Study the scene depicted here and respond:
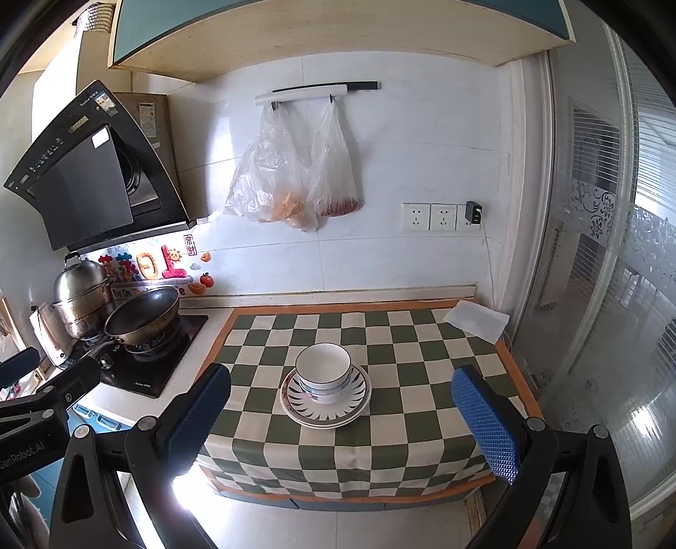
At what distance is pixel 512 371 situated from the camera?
572 mm

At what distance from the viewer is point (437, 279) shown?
35.19 inches

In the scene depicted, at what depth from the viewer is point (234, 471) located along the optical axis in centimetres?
49.6

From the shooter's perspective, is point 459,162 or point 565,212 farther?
point 459,162

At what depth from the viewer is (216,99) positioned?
2.070 feet

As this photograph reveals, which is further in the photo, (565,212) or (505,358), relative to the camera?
(505,358)

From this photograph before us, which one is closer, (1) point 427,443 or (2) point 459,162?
(1) point 427,443

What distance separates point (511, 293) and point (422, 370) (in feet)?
1.30

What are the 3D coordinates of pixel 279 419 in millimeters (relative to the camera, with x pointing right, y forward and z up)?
(-132, 531, -322)

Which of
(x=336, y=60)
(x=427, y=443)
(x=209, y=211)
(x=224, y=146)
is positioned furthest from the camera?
(x=209, y=211)

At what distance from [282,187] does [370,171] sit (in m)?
0.26

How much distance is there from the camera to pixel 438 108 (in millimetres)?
635

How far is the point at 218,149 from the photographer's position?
71.0cm

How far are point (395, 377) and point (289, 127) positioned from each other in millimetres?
720

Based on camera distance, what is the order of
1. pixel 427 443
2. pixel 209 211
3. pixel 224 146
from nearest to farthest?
1. pixel 427 443
2. pixel 224 146
3. pixel 209 211

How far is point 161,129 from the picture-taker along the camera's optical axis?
61.4cm

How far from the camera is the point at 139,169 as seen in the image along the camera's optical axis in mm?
603

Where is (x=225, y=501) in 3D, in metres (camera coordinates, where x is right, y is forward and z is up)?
(-0.524, 0.816, -1.028)

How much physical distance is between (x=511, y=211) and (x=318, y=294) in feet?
2.27

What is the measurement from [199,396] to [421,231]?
818 millimetres

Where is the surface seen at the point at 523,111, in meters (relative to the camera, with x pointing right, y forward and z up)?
(0.491, 0.490, 0.446)

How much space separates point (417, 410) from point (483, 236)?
60.5 cm

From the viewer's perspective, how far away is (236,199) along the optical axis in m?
0.67
